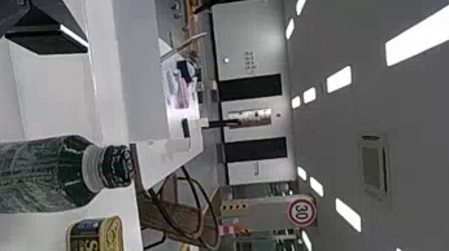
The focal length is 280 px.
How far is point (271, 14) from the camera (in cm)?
1031.6
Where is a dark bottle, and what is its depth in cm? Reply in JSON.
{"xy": [52, 172], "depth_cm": 22.4}
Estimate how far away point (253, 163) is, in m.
10.973
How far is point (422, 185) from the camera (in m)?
2.745
